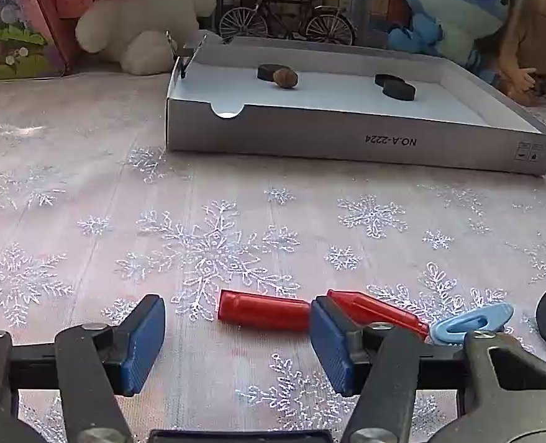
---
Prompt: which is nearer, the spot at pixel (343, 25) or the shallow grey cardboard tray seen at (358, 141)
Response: The shallow grey cardboard tray seen at (358, 141).

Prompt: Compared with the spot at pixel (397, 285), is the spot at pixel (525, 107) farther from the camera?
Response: Yes.

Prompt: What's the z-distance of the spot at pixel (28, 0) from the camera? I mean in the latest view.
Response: ~36.6 cm.

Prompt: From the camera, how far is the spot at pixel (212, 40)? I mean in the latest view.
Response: ~47.4 cm.

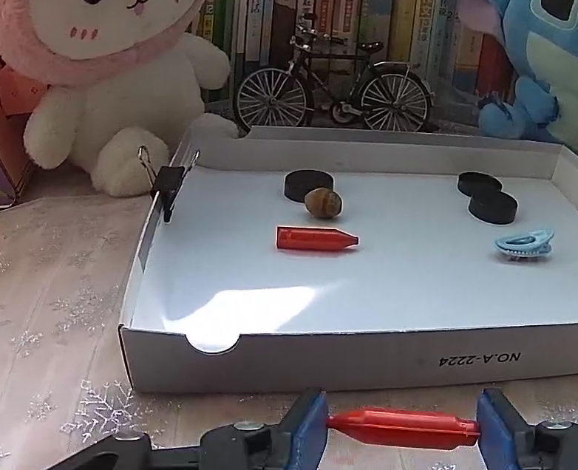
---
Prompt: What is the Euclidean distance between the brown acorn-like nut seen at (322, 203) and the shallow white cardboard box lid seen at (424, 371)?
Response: ~14.5 cm.

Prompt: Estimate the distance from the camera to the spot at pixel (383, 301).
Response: ~27.9 cm.

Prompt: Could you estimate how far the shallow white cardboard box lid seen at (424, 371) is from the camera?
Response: ~22.1 cm.

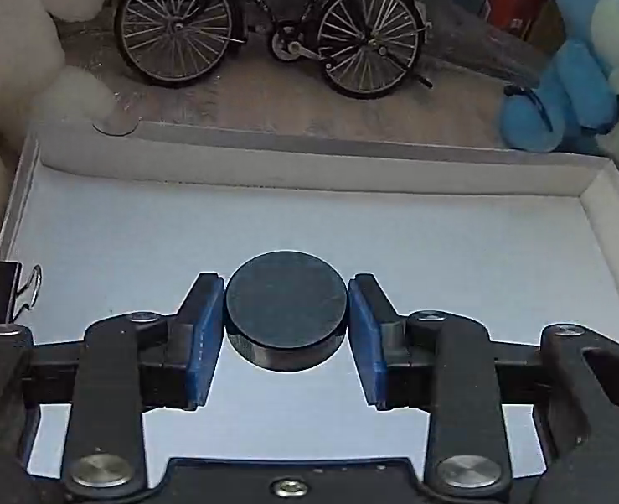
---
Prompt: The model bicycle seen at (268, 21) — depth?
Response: ~33.4 cm.

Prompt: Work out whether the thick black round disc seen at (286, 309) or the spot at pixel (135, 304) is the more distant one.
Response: The spot at pixel (135, 304).

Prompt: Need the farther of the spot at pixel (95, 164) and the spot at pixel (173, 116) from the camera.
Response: The spot at pixel (173, 116).

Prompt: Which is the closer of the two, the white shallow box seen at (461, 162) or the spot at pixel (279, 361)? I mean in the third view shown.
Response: The spot at pixel (279, 361).

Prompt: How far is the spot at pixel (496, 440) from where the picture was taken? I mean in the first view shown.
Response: ~5.9 cm.

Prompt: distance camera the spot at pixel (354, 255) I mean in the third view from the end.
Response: ~22.8 cm.

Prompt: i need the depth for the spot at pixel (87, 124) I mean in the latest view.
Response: ~26.0 cm.

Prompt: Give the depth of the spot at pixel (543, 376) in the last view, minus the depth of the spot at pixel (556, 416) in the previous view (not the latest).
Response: -11.7 cm.

